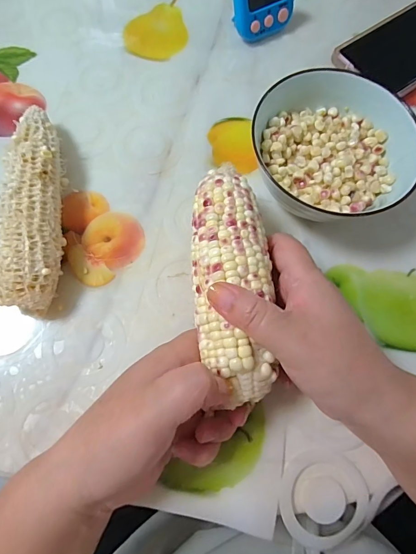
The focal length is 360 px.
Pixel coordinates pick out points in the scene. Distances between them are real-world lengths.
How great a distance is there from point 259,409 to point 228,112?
0.259 meters

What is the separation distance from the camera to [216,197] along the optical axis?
234 mm

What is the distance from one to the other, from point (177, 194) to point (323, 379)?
18.9 centimetres

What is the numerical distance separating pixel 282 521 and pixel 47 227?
0.835 ft

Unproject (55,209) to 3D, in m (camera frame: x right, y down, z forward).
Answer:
(-0.115, -0.051, 0.268)

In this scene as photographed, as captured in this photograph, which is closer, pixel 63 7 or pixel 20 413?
pixel 20 413

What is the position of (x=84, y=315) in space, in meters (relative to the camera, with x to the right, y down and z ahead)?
(-0.094, 0.029, 0.276)

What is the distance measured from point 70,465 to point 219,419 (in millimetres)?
88

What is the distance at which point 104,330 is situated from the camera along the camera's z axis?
0.897 feet

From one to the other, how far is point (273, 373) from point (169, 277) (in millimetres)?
113

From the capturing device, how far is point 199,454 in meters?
0.227

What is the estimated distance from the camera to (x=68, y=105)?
32.4 cm

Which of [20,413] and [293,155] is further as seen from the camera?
[293,155]

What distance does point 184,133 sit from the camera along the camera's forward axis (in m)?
0.324

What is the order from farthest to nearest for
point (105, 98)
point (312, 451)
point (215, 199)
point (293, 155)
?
point (105, 98) > point (293, 155) > point (312, 451) > point (215, 199)

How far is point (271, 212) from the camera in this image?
12.05 inches

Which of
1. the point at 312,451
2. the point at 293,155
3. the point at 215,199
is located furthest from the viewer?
the point at 293,155

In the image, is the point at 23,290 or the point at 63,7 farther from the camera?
the point at 63,7

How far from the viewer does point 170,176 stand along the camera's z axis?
0.311 meters

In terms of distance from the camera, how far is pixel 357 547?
0.280m

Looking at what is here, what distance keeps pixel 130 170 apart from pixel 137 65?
0.118m

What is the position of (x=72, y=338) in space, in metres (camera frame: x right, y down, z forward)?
(-0.102, 0.045, 0.272)

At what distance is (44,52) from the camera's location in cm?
34.3
